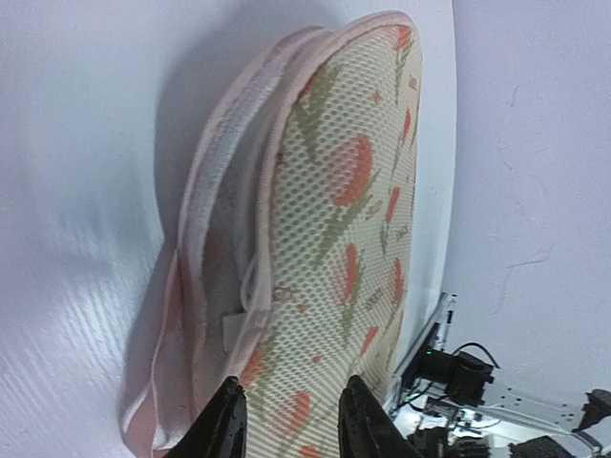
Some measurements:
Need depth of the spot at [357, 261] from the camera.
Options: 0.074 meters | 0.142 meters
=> 0.142 meters
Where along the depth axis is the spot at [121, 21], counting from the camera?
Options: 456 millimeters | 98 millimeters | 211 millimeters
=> 98 millimeters
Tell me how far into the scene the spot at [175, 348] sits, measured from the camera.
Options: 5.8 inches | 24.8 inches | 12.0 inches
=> 5.8 inches
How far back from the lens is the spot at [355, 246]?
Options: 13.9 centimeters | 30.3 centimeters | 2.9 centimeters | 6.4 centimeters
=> 13.9 centimeters
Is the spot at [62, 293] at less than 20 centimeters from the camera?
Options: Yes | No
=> Yes
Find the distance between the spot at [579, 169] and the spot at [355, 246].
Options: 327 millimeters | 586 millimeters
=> 586 millimeters
